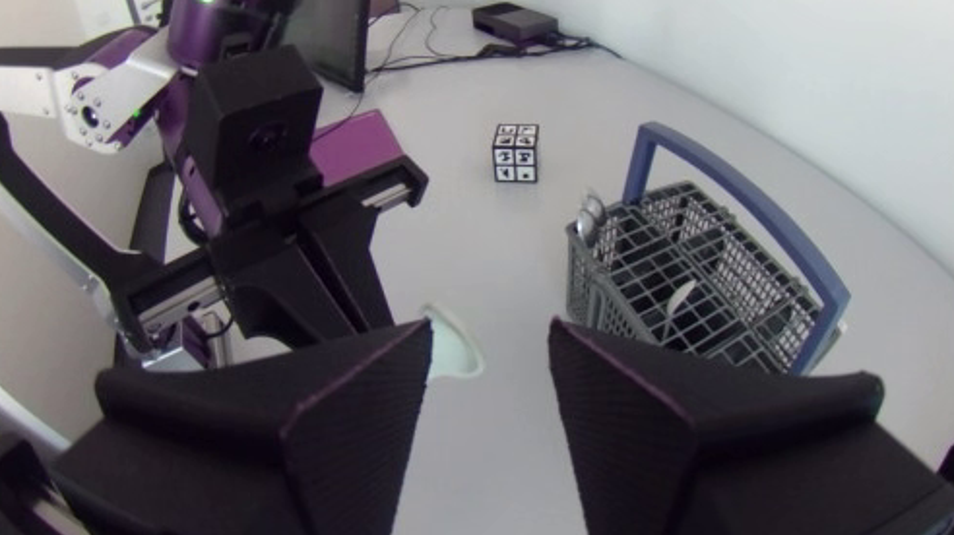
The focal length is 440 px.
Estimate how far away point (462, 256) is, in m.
0.530
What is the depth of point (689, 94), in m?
0.794
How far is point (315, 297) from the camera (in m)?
0.150
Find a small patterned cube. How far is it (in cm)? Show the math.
Location: (518, 152)
Edges: (514, 125), (514, 183)
Size in the image = 183 − 125 = 58 px
Physical size ≈ 8.2 cm
Depth = focal length × physical size / size in the image = 440 × 8.2 / 58 = 62.2 cm
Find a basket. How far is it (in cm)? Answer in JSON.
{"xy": [747, 283], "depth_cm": 31.2}
